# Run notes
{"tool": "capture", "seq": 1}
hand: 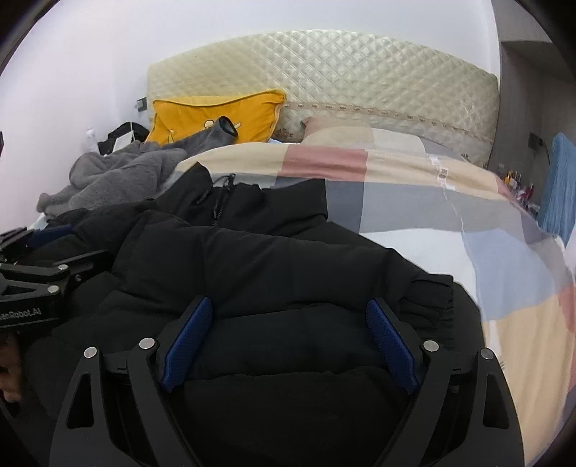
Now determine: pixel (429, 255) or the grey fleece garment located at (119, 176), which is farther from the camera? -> grey fleece garment located at (119, 176)
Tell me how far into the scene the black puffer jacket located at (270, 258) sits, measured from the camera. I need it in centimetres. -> 12.7
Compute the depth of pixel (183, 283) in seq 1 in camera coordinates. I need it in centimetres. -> 11.4
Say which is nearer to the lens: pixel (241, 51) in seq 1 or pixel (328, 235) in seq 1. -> pixel (328, 235) in seq 1
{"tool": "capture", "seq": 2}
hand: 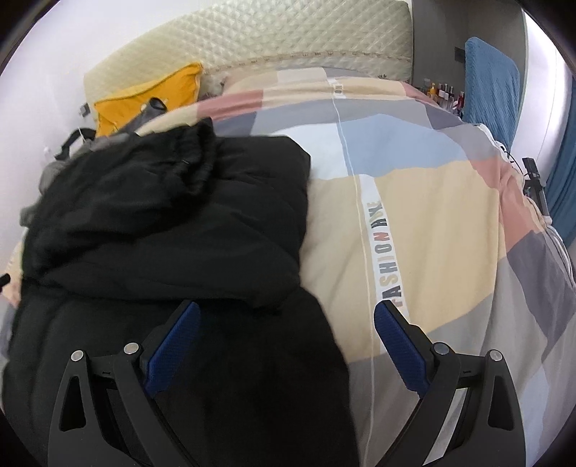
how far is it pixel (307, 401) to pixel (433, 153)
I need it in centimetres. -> 40.6
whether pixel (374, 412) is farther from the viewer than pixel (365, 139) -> no
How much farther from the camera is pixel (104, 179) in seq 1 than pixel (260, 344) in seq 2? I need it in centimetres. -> 19.7
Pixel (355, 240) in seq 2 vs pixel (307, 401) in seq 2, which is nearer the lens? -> pixel (307, 401) in seq 2
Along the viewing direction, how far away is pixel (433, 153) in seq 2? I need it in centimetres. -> 30.8
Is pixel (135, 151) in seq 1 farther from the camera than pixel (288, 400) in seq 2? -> yes
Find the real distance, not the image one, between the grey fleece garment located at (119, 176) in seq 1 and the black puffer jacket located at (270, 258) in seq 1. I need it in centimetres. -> 42.3
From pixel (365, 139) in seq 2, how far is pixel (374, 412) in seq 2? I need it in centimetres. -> 37.8
